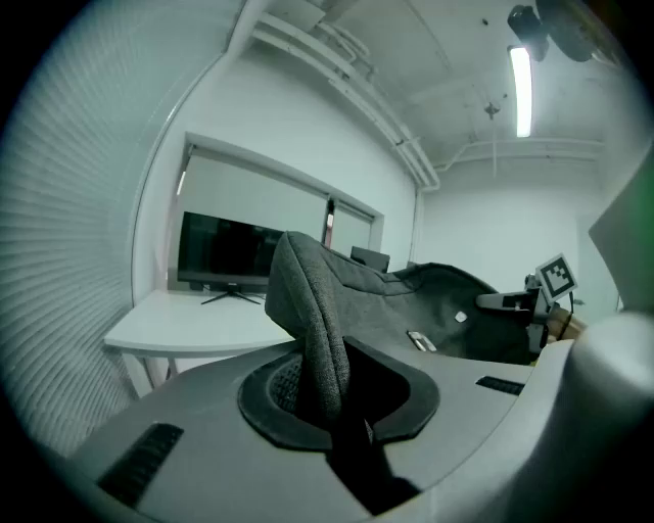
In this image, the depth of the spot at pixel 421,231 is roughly two hundred seventy centimetres.
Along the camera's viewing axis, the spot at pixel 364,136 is one hundred sixty centimetres out.
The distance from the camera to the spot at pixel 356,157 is one hundred fifty-four centimetres.
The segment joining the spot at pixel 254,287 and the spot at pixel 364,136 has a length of two hundred eight centimetres.
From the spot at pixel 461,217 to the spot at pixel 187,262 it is three hundred fifty-six centimetres.
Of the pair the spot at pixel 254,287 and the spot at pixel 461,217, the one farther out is the spot at pixel 461,217.
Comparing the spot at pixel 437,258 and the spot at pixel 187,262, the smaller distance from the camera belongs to the spot at pixel 187,262.
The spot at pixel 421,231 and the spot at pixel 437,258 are sixty-one centimetres apart.
